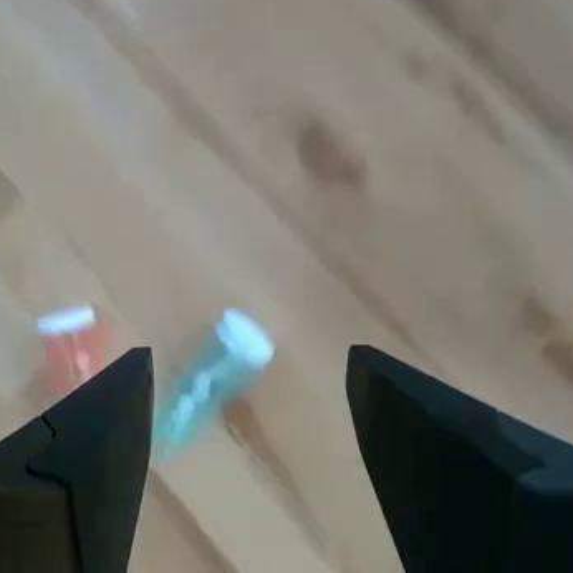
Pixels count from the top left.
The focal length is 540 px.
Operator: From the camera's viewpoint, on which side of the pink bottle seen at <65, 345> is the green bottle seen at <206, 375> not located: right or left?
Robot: left
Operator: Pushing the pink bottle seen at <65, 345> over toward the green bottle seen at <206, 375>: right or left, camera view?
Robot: right
